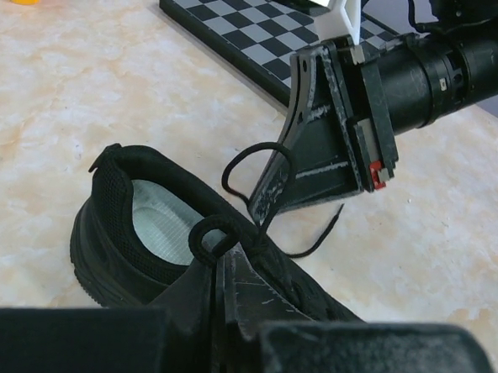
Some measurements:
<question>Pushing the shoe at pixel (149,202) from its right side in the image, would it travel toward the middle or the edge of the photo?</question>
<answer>the edge</answer>
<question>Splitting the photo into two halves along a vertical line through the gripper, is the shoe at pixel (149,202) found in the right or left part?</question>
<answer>left</answer>
